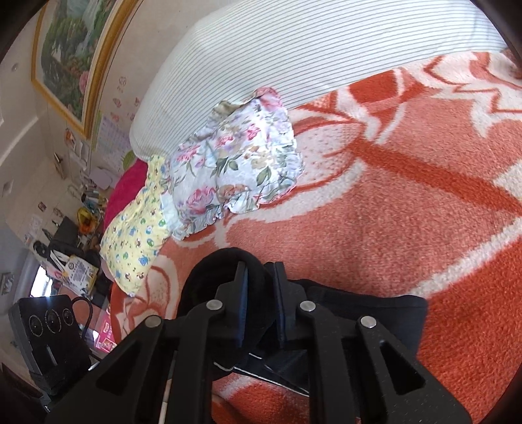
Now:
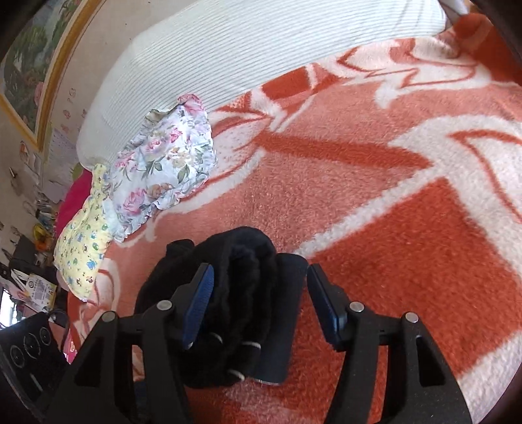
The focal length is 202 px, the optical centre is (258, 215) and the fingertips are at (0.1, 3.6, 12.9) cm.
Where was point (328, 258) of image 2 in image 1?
[444, 301]
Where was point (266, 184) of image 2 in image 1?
[375, 205]
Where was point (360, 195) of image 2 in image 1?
[474, 237]
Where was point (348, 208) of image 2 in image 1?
[464, 250]
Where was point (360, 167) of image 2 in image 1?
[472, 205]
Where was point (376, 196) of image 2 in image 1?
[487, 241]
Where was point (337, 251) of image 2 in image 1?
[452, 294]
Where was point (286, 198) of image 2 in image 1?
[402, 228]
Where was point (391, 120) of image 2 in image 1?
[492, 153]
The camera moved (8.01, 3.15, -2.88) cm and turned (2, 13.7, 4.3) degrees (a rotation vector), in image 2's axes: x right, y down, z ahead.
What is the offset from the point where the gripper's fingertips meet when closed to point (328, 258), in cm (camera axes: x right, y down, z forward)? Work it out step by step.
In image 1: (444, 301)
Lens distortion: too large to triangulate
Depth ≈ 17.3 cm
Right of the camera ≈ 6.4 cm
Down from the camera ≈ 4.0 cm
From the fingertips = (right, down, depth) - fingertips = (6.4, 4.0, 17.3) - (0.1, 3.6, 12.9) = (6.3, 0.4, 4.4) cm
Between the fingers? no
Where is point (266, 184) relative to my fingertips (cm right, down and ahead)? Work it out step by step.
In image 1: (375, 205)
Lens distortion: too large to triangulate
Depth ≈ 28.8 cm
Right of the camera = (x - centre x) × depth / focal length = (266 - 258) × 28.8 / 202 = 1.1 cm
Down from the camera = (y - centre y) × depth / focal length = (184 - 215) × 28.8 / 202 = -4.4 cm
From the fingertips = (right, down, depth) - fingertips = (1.1, -4.4, 28.8) - (0.1, 3.6, 12.9) = (1.0, -8.0, 15.9) cm
Between the fingers? no
